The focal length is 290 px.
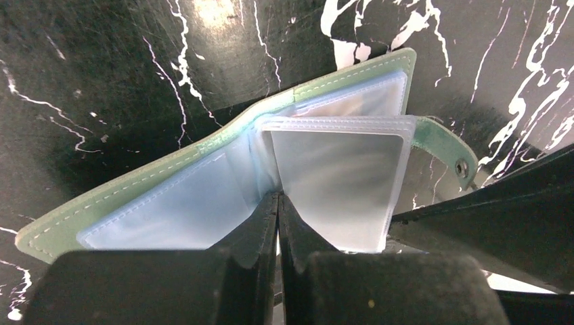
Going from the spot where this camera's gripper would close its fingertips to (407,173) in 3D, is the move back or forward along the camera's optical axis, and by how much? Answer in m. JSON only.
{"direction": "forward", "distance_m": 0.051}

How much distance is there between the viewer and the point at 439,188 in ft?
0.790

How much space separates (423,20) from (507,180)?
71mm

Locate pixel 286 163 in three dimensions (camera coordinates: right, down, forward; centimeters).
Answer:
(0.2, -0.1, 12.7)

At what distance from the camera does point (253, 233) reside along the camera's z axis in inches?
3.63

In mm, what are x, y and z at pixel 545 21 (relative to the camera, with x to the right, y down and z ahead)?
(143, -78, 157)

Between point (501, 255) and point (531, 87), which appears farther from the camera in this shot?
point (531, 87)

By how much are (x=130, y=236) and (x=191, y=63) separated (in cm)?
7.0

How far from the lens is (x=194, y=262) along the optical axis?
0.033 metres

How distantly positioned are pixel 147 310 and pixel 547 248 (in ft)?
0.432

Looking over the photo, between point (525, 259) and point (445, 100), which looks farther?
point (445, 100)

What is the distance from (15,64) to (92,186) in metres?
0.046

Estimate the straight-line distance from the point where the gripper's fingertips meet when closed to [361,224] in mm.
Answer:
49

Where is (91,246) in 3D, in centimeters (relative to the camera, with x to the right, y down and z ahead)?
(-7.2, 3.0, 10.9)

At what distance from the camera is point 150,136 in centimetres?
10.2

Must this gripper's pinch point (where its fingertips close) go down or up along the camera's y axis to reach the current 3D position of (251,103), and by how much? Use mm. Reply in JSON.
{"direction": "up", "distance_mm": 41}

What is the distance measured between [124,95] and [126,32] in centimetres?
1.9

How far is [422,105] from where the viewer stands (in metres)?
0.158

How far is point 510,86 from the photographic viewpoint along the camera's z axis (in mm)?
185

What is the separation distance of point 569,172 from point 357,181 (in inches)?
2.83

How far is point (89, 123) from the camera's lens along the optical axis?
0.296 ft

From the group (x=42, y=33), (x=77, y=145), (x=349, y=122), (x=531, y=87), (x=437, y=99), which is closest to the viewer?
(x=42, y=33)

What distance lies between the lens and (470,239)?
0.394 feet

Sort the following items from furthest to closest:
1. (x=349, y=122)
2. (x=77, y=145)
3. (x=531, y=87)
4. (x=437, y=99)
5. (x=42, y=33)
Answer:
(x=531, y=87) → (x=437, y=99) → (x=349, y=122) → (x=77, y=145) → (x=42, y=33)

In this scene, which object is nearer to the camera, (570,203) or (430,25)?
(570,203)

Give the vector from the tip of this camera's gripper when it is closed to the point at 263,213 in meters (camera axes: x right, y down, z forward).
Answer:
(-0.005, 0.001, -0.036)

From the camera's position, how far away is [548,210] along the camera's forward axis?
3.65 inches
